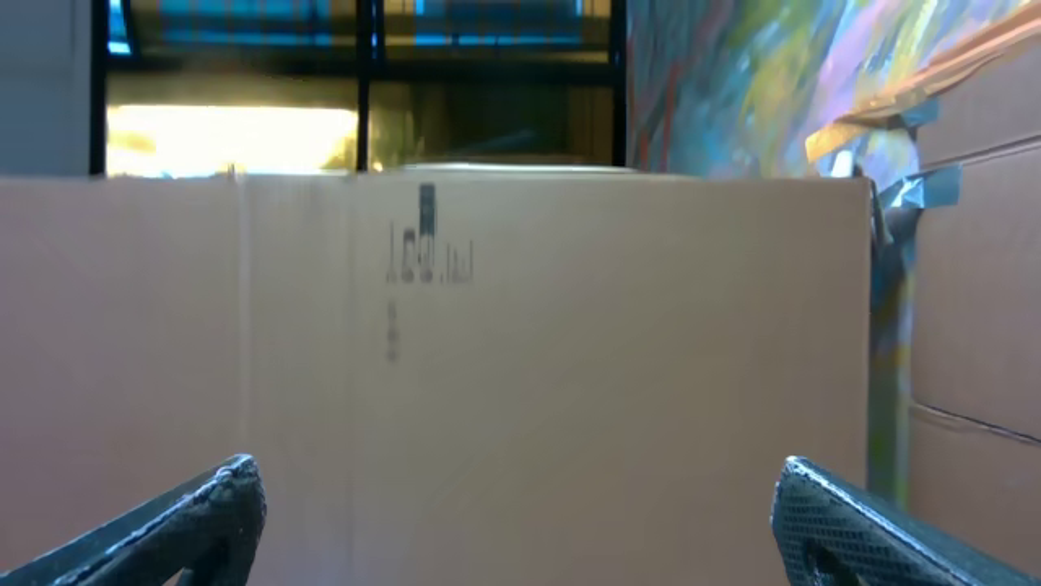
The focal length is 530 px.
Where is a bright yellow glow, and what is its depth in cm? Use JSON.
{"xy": [179, 140], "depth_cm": 244.7}
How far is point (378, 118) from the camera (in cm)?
247.0
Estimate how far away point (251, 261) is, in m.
0.671
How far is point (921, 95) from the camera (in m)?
0.680
